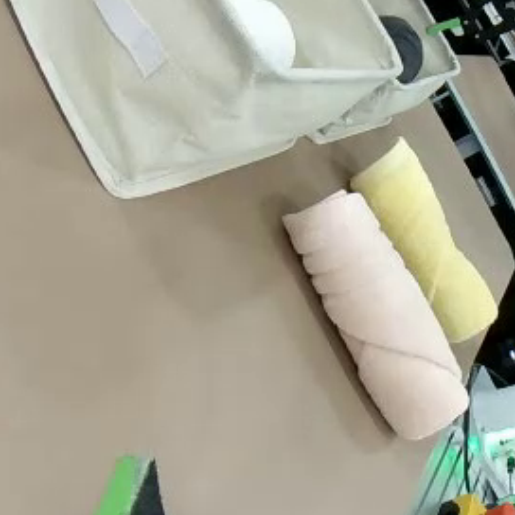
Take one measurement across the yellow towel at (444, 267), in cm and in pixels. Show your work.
Actual span: about 21.0 cm
Edges: (378, 162), (483, 328)
Apparent span = sqrt((483 - 378)^2 + (328 - 162)^2) = 196 px
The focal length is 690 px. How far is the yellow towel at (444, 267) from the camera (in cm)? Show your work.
Distance = focal length * actual span / apparent span = 690 * 21.0 / 196 = 73.9 cm
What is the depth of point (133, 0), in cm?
36.2
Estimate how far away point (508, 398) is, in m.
1.117
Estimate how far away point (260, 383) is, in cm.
45.9
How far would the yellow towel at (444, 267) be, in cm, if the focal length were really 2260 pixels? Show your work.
Distance = focal length * actual span / apparent span = 2260 * 21.0 / 196 = 242.1 cm
